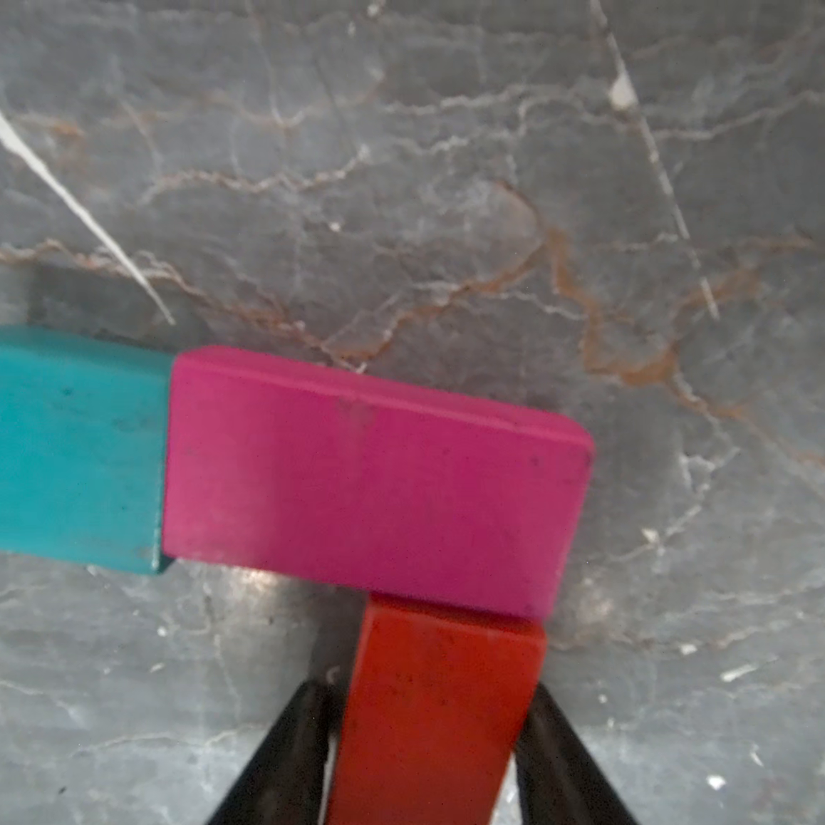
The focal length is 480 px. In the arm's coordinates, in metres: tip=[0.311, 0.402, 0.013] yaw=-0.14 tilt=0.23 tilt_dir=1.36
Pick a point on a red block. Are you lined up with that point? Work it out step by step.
Red block: pixel (436, 711)
Where the gripper would land: (435, 702)
Offset right in the image ~ -0.001 m
Offset up in the image ~ 0.012 m
Image right, in the arm's axes = (cos(yaw), sin(yaw)) = (cos(-0.14), sin(-0.14)) = (0.990, -0.140)
Image up, in the arm's axes = (-sin(yaw), cos(yaw)) = (0.140, 0.990)
Move = offset right * image right + offset up * image up = -0.001 * (0.990, -0.140) + 0.012 * (0.140, 0.990) = (0.001, 0.012) m
Target = tip + move = (0.311, 0.402) + (0.001, 0.012) = (0.312, 0.414) m
Length of the move = sqrt(0.001**2 + 0.012**2) = 0.012 m
Lined up (within 0.02 m)? 0.012 < 0.02, so yes
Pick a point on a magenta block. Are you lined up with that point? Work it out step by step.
Magenta block: pixel (370, 480)
Where the gripper would land: (435, 702)
Offset right in the image ~ -0.010 m
Offset up in the image ~ 0.049 m
Image right, in the arm's axes = (cos(yaw), sin(yaw)) = (cos(-0.14), sin(-0.14)) = (0.990, -0.140)
Image up, in the arm's axes = (-sin(yaw), cos(yaw)) = (0.140, 0.990)
Move = offset right * image right + offset up * image up = -0.010 * (0.990, -0.140) + 0.049 * (0.140, 0.990) = (-0.003, 0.050) m
Target = tip + move = (0.311, 0.402) + (-0.003, 0.050) = (0.308, 0.452) m
Length of the move = sqrt((-0.003)**2 + 0.050**2) = 0.050 m
Lined up (within 0.02 m)? 0.050 >= 0.02, so no
